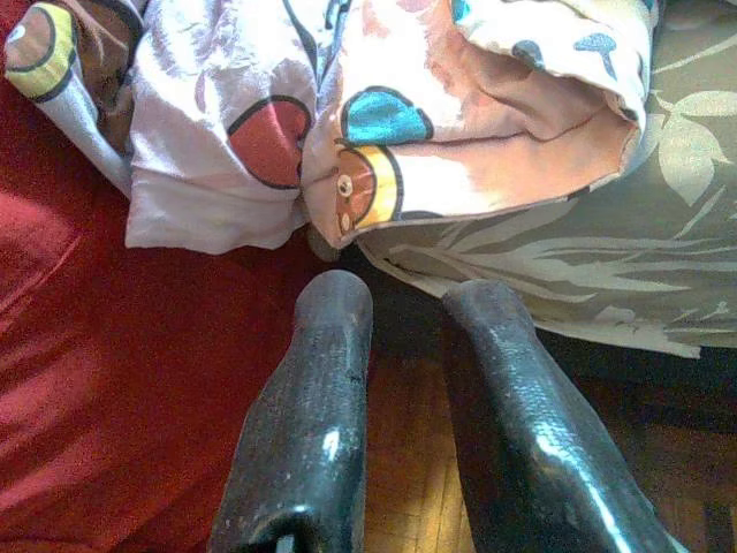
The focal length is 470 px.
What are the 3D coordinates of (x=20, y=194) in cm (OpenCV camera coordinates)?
(-20.1, -5.0, 26.7)

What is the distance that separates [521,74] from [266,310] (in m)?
0.327

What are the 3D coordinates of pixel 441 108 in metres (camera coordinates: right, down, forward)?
(0.041, -0.094, 0.252)

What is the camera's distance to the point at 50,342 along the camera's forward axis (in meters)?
0.300

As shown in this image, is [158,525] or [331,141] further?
[158,525]

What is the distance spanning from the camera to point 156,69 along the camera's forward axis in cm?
27.6

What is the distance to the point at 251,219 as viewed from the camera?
0.321 m

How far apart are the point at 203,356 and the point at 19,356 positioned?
145 millimetres

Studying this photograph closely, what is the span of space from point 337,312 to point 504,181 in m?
0.193

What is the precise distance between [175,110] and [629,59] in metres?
0.245

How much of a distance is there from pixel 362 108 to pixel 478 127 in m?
0.065

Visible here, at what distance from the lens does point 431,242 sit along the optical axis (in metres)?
0.351

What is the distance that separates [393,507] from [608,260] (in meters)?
0.420

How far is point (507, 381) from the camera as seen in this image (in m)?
0.063

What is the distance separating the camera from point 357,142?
257 millimetres

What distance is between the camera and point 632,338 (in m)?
0.386

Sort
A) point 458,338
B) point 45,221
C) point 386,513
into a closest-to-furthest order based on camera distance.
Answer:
point 458,338 → point 45,221 → point 386,513

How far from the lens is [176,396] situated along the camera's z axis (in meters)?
0.395

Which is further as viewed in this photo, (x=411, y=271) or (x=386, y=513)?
(x=386, y=513)

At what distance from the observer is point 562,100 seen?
8.98 inches

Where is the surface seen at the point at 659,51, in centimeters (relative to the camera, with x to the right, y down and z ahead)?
(16.0, -12.6, 24.9)

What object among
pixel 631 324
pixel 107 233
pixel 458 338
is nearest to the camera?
pixel 458 338
